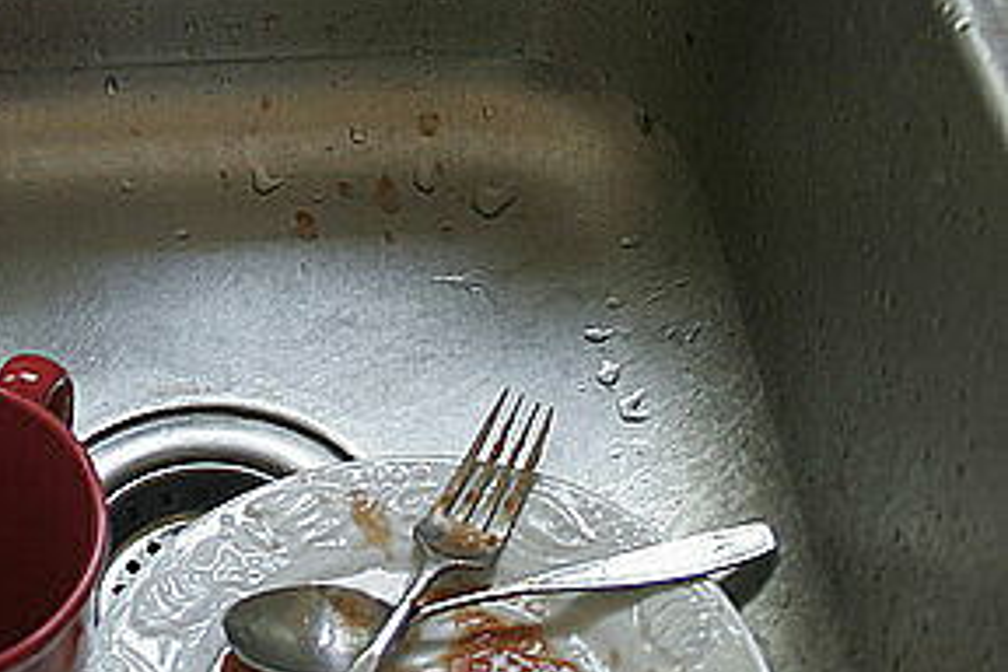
Query: Can you measure the drain strainer near (190, 474) to the white plate near (369, 537)?
Result: 6.3 cm
Query: Depth of the drain strainer near (190, 474) from the viewer?
Result: 85.1 cm
Query: Given 200 cm, is the spoon near (358, 617) nearer the camera than that? (Y/N)
Result: Y
Query: From this vantage point, how far off is the white plate near (369, 537)?
Result: 81.2 cm
Query: Work out how far the fork near (435, 558) is from the camera's viewpoint.
Result: 79.5 cm
Query: How far does the camera sit from the point at (638, 642)?
Result: 77.4 cm
Query: Could you estimate how far the point at (726, 106) is from the camera?
Result: 91.0 cm
Query: From this vantage point, how far off is the point at (950, 509)?
Result: 74.1 cm
